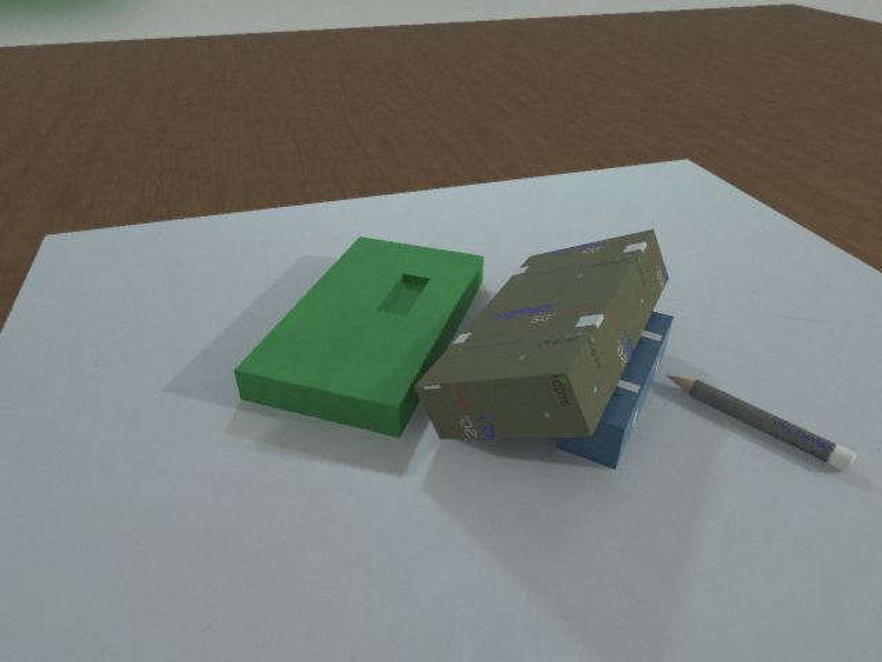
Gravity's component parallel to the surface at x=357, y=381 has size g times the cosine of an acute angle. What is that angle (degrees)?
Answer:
90 deg
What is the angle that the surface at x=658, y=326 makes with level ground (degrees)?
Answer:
0 deg
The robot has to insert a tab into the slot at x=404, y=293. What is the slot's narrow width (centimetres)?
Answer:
2.0 cm
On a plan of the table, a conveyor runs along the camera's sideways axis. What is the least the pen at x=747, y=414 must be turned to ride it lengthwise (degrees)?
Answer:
43 deg
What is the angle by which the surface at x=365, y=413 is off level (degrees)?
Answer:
90 deg
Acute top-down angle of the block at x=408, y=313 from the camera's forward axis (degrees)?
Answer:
18 deg
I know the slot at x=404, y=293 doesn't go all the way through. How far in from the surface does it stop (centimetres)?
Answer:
0.8 cm
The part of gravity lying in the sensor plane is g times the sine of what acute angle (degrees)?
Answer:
54 deg
